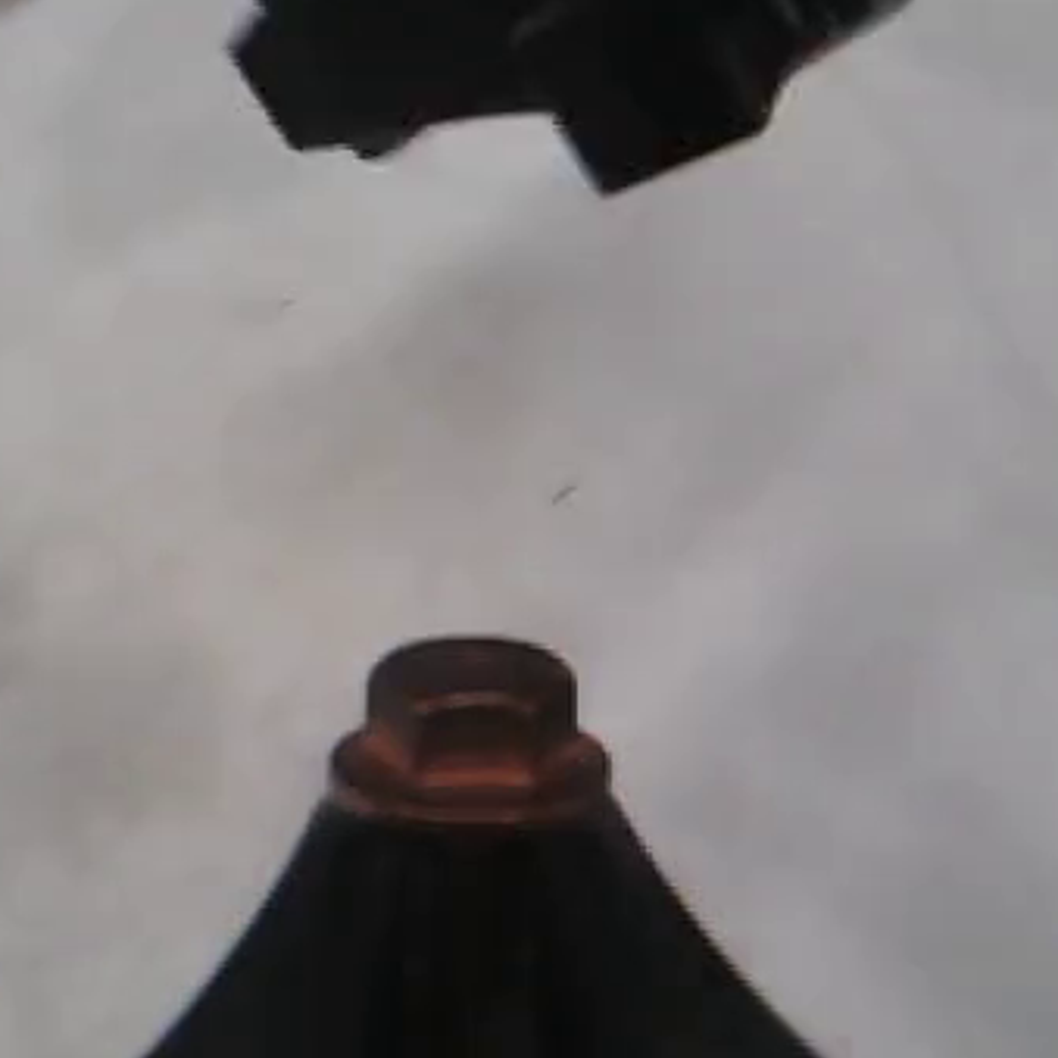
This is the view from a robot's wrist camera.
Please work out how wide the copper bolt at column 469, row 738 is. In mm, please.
I'd put it at 16 millimetres.

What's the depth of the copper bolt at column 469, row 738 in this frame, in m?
The copper bolt at column 469, row 738 sits about 0.106 metres away.

